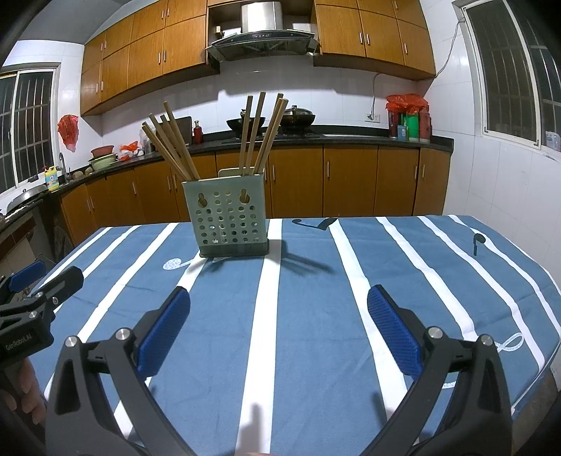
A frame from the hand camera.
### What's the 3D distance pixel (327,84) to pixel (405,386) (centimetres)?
222.2 centimetres

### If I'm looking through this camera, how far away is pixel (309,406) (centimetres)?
14.7 centimetres

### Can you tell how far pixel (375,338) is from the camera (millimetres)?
210 millimetres

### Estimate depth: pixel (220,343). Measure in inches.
8.6 inches

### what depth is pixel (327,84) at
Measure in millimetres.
1698 millimetres

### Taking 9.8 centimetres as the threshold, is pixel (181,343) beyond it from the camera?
yes

